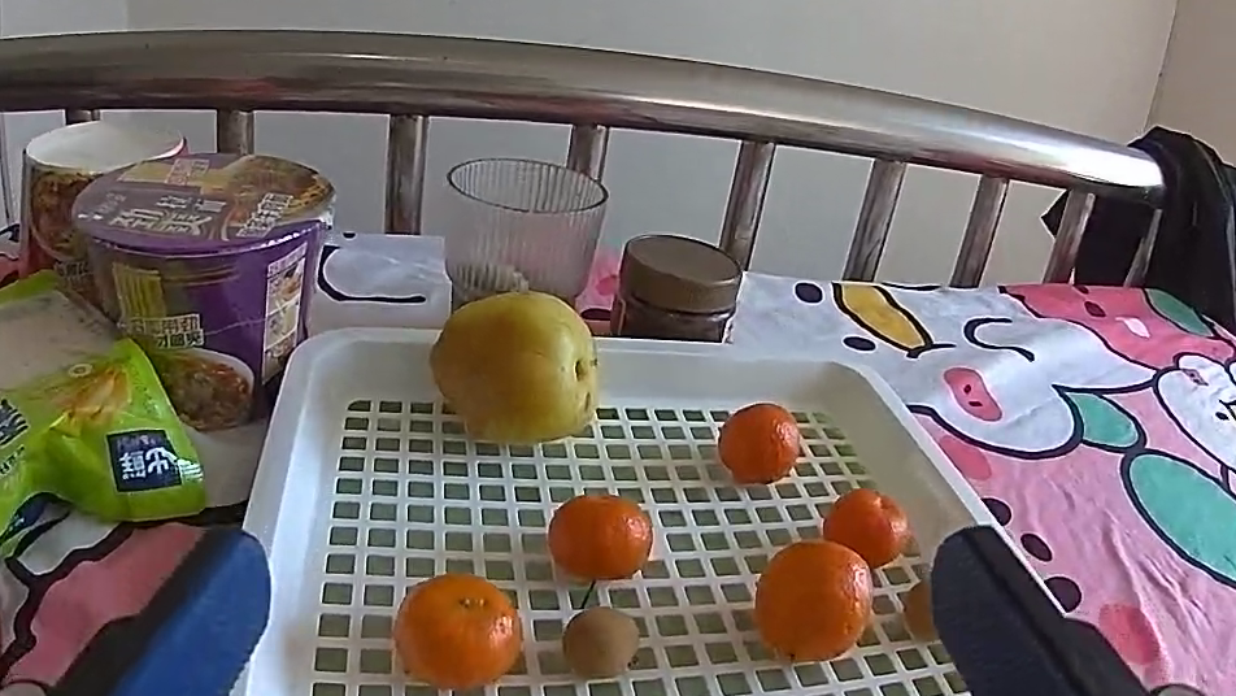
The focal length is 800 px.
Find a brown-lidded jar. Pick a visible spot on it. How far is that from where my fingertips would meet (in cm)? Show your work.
Where the fingertips would meet: at (596, 511), depth ~ 13.1 cm
Brown-lidded jar: at (679, 288), depth ~ 43.6 cm
Forward = object depth - fingertip depth = 43.6 - 13.1 = 30.5 cm
Right of the fingertips ~ 4.5 cm
Down from the fingertips ~ -4.3 cm
Straight-line distance = sqrt(forward**2 + right**2 + down**2) = sqrt(30.5**2 + 4.5**2 + (-4.3)**2) = 31.1 cm
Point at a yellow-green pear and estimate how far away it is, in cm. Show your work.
Pixel: (517, 366)
Opposite edges: (433, 379), (598, 357)
Span in pixels = sqrt((598 - 433)**2 + (379 - 357)**2) = 166 px
Physical span ~ 7.5 cm
Distance = focal length * physical span / span in pixels = 800 * 7.5 / 166 = 36.1 cm
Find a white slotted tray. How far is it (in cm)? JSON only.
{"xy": [300, 448], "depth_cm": 31.5}
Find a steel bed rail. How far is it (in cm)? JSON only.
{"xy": [482, 78], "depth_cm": 56.9}
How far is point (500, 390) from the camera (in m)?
0.34
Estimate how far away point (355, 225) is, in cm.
164.8
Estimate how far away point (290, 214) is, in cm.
34.7
